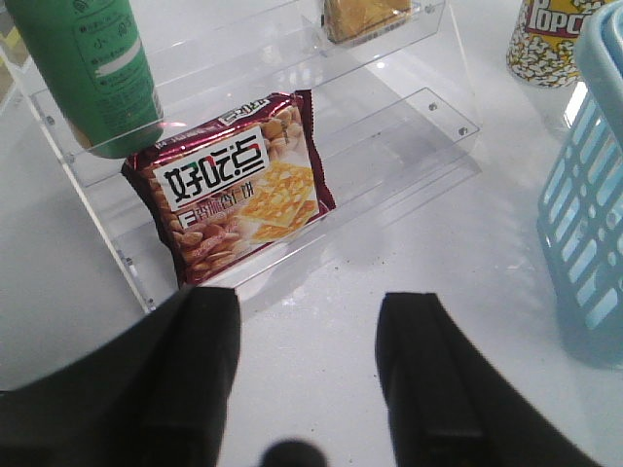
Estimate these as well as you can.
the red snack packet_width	13.7 cm.
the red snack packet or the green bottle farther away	The red snack packet.
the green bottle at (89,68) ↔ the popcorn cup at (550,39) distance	45.5 cm.
